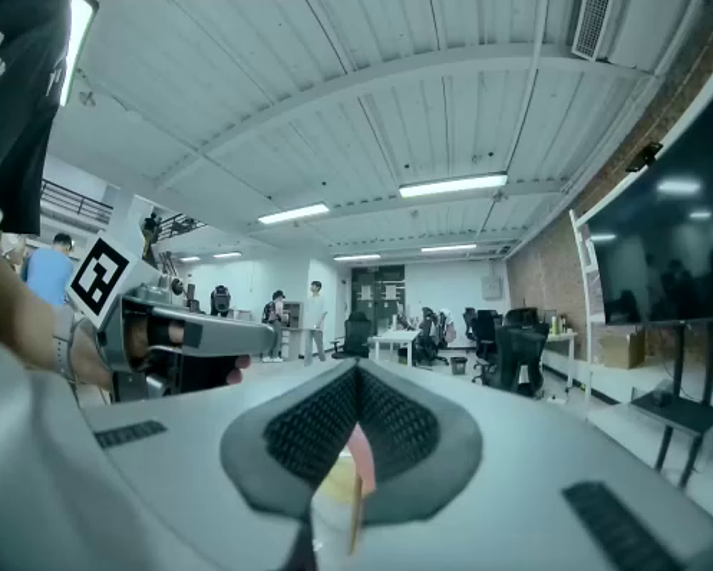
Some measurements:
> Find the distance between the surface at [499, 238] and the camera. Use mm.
4046 millimeters or so.
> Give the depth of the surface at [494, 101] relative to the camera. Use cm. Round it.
It's about 125 centimeters away.
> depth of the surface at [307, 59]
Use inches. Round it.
41 inches or so.
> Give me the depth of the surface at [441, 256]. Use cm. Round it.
That's 472 centimeters.
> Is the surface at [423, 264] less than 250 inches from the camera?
yep
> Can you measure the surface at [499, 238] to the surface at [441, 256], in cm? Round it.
Straight line: 136 centimeters.
